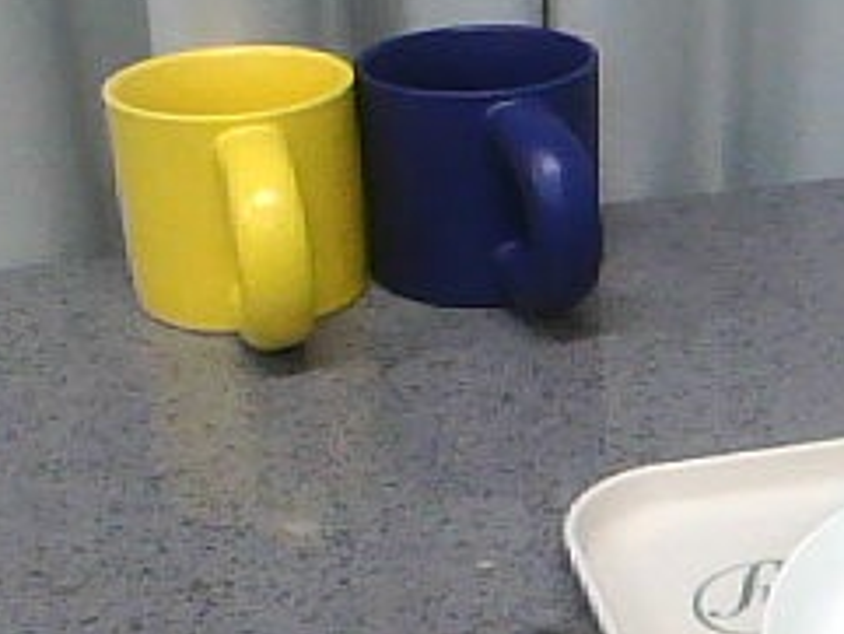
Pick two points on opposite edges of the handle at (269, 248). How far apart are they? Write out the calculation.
Physical size ≈ 7.3 cm
Edge pixels: (253, 128), (282, 347)
Size in pixels = √((282 − 253)² + (347 − 128)²) = 221 px
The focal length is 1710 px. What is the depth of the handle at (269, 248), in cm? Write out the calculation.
Depth = focal length × physical size ÷ size in pixels = 1710 × 7.3 ÷ 221 = 56.5 cm
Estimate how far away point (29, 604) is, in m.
0.462
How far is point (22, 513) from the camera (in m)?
0.506
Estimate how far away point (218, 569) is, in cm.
47.2
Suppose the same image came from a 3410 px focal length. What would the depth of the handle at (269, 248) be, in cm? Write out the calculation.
Depth = focal length × physical size ÷ size in pixels = 3410 × 7.3 ÷ 221 = 112.6 cm
